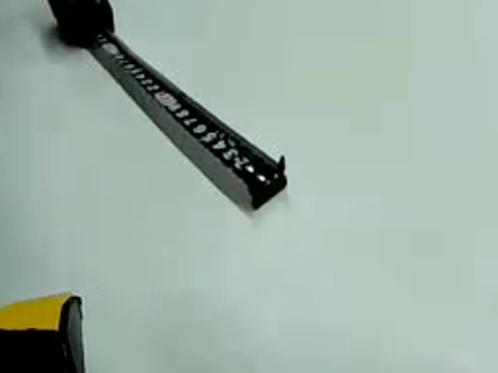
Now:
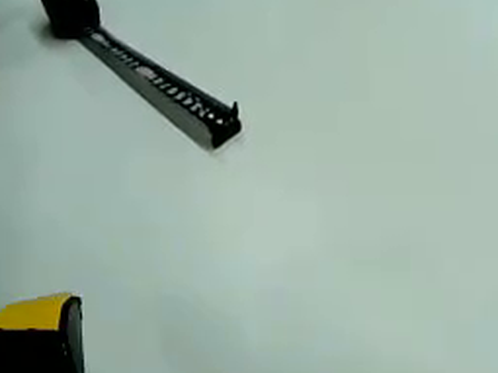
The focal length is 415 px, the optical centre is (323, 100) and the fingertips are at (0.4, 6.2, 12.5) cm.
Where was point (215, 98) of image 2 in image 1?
[230, 127]
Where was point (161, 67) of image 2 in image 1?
[178, 88]
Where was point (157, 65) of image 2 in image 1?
[174, 85]
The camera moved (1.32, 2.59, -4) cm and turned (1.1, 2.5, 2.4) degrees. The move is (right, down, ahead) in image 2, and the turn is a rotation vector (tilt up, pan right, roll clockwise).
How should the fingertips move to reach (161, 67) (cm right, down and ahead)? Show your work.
Same point in image 1: (178, 88)
Lens distortion: small
Without the rotation = (178, 88) rotated by (-1.1, -2.5, -2.4) degrees = (157, 102)
Disparity in y = 102 − 67 = 35 px
Pixels from centre = 102 − 100 = 2 px
Depth = (focal length × move down − pixels from centre × move ahead) ÷ disparity = (415 × 2.59 − 2 × (-4)) ÷ 35 = (1074.85 − (-8)) ÷ 35 = 1082.85 ÷ 35 = 30.9 cm
Right of the camera ≈ -12.8 cm
Down from the camera ≈ -2.6 cm
Offset = (right, down, depth) − fingertips = (-12.8, -2.6, 30.9) − (0.4, 6.2, 12.5) = (-13.2, -8.8, 18.4) cm
Between the fingers? no
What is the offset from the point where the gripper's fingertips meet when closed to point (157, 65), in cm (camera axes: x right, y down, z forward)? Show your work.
Same point in image 1: (174, 85)
Lens distortion: large, but it has little effect on this depth
Without the rotation = (174, 85) rotated by (-1.1, -2.5, -2.4) degrees = (153, 100)
Disparity in y = 100 − 65 = 35 px
Pixels from centre = 100 − 100 = 0 px
Depth = (focal length × move down − pixels from centre × move ahead) ÷ disparity = (415 × 2.59 − 0 × (-4)) ÷ 35 = (1074.85 − 0) ÷ 35 = 1074.85 ÷ 35 = 30.7 cm
Right of the camera ≈ -13.0 cm
Down from the camera ≈ -2.7 cm
Offset = (right, down, depth) − fingertips = (-13.0, -2.7, 30.7) − (0.4, 6.2, 12.5) = (-13.4, -8.9, 18.2) cm
Between the fingers? no
